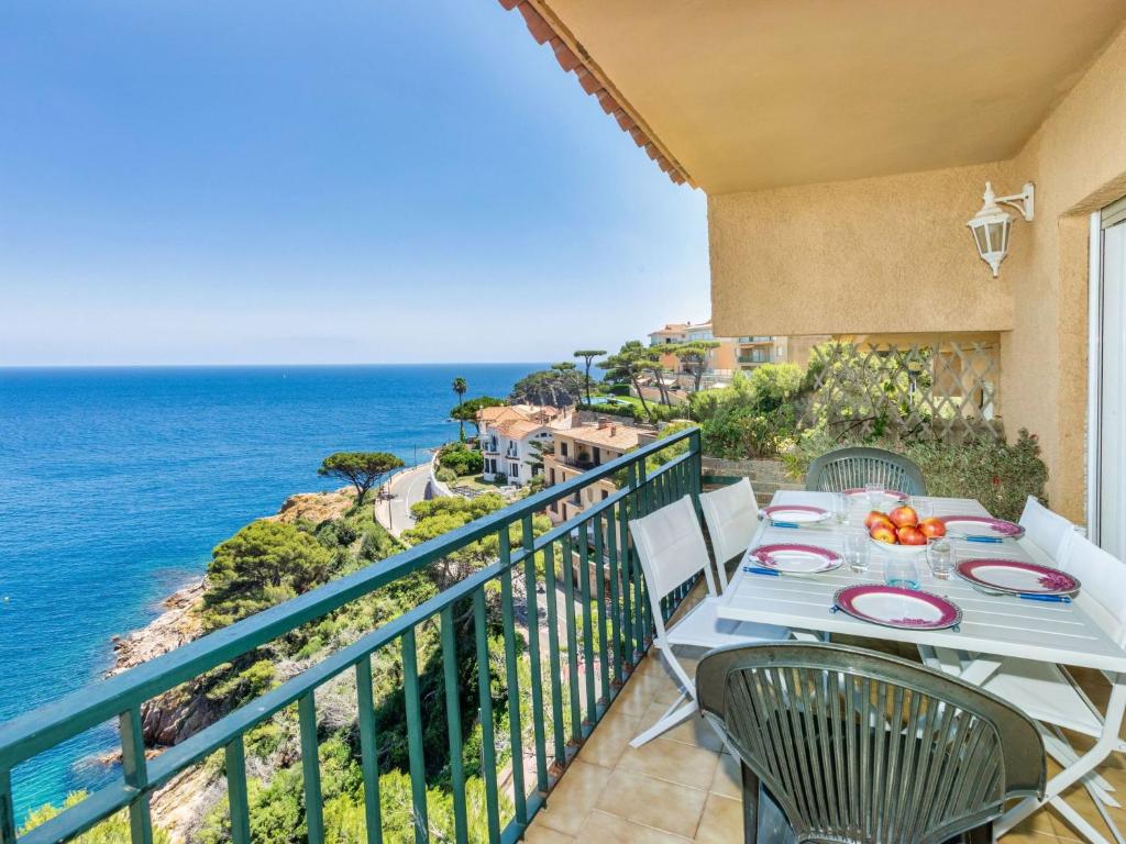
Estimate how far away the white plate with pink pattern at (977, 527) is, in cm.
227.9
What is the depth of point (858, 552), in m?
1.906
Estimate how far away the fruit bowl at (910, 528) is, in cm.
203.9
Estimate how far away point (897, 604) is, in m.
1.581
